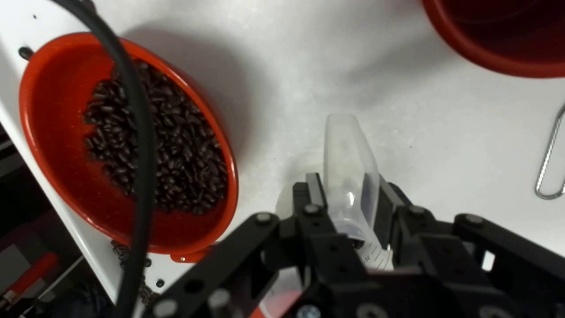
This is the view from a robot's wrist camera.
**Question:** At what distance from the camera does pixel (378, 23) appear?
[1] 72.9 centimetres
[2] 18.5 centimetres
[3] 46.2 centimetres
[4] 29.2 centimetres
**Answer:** [2] 18.5 centimetres

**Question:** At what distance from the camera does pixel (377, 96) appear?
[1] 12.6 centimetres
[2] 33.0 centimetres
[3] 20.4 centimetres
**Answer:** [3] 20.4 centimetres

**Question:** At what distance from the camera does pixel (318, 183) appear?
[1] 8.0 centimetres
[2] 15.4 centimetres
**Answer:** [2] 15.4 centimetres

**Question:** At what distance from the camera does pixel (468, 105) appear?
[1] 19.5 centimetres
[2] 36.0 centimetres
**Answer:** [1] 19.5 centimetres

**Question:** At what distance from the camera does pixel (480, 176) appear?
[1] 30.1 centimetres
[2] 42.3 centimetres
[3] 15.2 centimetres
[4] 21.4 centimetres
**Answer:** [4] 21.4 centimetres

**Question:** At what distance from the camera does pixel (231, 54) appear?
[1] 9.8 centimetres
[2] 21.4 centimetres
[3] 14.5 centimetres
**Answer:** [2] 21.4 centimetres

